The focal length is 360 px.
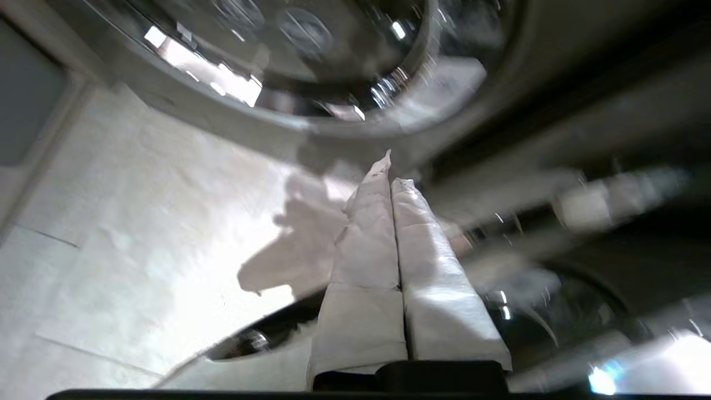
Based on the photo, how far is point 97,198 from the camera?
0.860 meters

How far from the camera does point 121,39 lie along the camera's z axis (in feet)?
1.771

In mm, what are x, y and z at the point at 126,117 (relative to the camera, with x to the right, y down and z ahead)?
(-555, -212, 886)

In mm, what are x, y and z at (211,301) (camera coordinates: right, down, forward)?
(-344, 234, 880)

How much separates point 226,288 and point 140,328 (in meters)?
0.213

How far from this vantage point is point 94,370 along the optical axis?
83.3 cm

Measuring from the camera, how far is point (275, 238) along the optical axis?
3.012ft

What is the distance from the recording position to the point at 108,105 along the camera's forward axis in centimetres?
88.1

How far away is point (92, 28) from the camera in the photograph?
53.8 cm

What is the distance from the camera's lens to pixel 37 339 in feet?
2.695

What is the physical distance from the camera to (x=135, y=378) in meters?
0.842

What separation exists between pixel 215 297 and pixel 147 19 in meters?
0.612

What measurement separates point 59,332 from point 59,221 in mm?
254

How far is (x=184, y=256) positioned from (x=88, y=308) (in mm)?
239

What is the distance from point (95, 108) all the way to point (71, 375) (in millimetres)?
623

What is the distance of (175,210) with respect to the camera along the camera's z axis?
2.904ft

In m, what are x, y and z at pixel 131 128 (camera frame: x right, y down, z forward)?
(-0.544, -0.185, 0.885)

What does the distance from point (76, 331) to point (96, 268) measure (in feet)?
0.485
